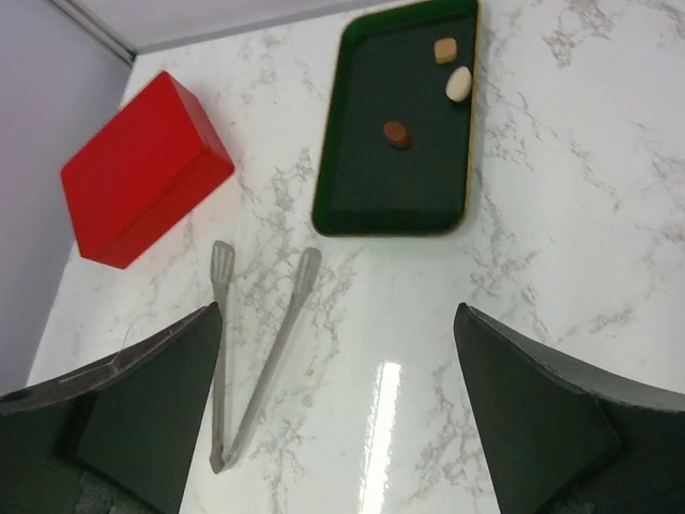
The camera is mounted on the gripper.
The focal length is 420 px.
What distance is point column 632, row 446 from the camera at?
~2 in
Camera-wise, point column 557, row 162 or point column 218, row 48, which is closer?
Point column 557, row 162
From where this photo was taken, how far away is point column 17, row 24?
~27 in
